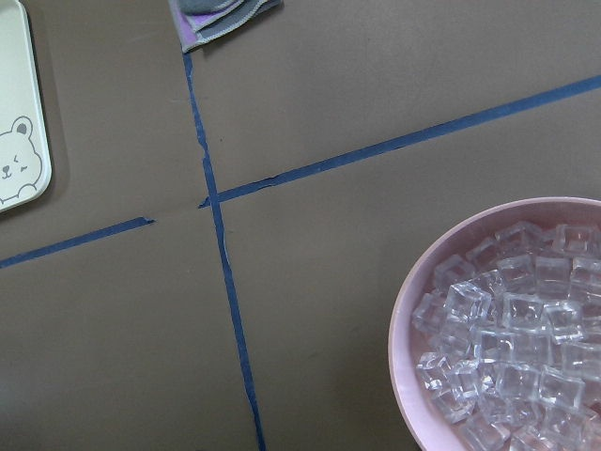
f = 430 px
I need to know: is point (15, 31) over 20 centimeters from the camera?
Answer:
Yes.
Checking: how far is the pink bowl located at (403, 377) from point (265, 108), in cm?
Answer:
It's about 28.2 centimeters.
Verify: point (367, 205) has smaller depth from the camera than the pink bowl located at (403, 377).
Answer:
No.
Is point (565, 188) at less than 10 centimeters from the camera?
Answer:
No.
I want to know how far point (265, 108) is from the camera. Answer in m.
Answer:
The camera is 0.437 meters from point (265, 108).
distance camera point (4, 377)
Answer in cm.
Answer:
It's 51.6 centimeters away.
